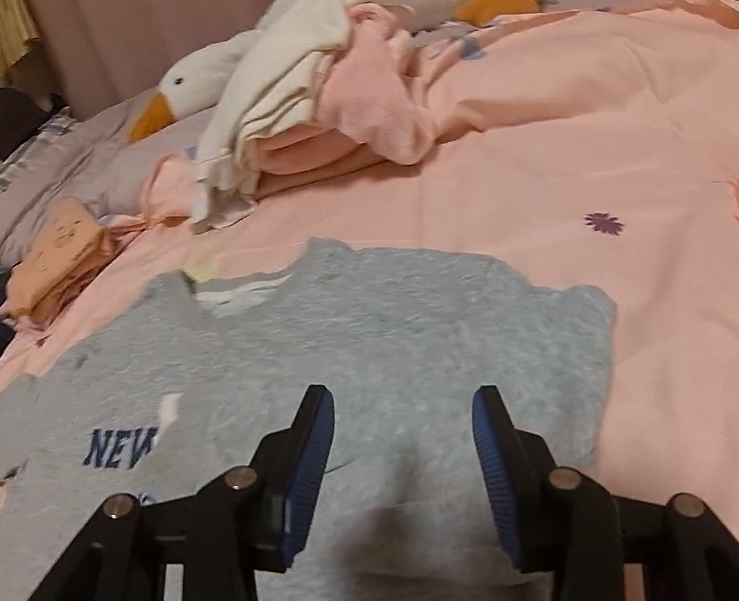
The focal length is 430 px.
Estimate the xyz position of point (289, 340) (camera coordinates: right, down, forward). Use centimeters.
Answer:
(-5.1, 2.5, 26.8)

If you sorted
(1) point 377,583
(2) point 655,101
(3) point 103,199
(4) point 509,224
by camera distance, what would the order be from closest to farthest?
(1) point 377,583 → (4) point 509,224 → (2) point 655,101 → (3) point 103,199

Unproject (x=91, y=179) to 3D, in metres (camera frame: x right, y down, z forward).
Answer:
(-0.564, -0.236, 0.697)

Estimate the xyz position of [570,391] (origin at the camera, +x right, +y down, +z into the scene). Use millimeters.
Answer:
(83, 38, 161)

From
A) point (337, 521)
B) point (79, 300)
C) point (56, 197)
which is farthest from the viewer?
point (56, 197)

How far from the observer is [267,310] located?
29.9cm

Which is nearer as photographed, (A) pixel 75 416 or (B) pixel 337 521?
(B) pixel 337 521

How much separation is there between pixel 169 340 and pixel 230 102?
0.811ft

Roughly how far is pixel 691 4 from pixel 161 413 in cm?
70.5

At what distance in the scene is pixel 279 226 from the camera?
393 mm

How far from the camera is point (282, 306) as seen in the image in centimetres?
29.4

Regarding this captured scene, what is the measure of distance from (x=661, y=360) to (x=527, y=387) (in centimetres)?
6.9

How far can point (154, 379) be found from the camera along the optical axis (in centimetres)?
29.1

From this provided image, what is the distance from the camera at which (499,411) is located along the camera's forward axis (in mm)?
104

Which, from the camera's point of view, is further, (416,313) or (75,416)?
(75,416)

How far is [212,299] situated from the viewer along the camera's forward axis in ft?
1.092

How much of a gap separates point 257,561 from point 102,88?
1.644 metres

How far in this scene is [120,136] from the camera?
891 millimetres

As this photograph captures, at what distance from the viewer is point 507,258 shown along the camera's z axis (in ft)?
0.827

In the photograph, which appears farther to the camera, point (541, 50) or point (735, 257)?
point (541, 50)

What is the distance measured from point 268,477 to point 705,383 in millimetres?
184

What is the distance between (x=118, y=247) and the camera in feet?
1.702

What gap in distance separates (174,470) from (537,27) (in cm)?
53.0
